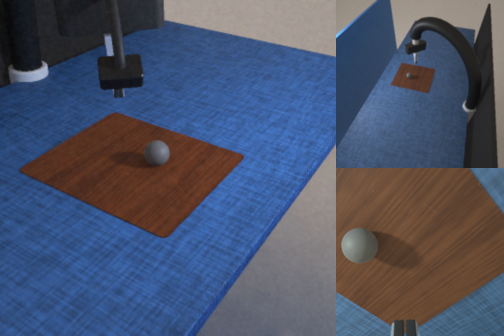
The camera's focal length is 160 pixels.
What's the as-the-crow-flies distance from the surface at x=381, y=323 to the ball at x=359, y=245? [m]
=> 0.187
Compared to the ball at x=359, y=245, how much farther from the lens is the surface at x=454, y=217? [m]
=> 0.034
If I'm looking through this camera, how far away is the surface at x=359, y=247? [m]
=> 0.166
